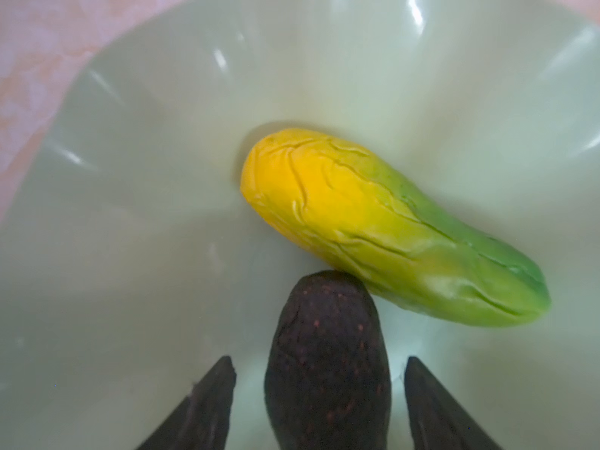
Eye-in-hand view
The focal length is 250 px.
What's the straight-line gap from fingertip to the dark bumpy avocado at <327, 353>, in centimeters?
I estimate 1.8 cm.

